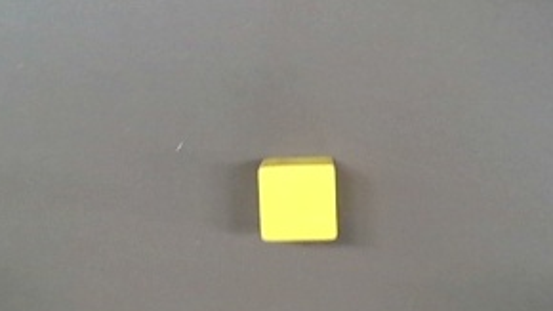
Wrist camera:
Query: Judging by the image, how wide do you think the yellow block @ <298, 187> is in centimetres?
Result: Approx. 4.9 cm
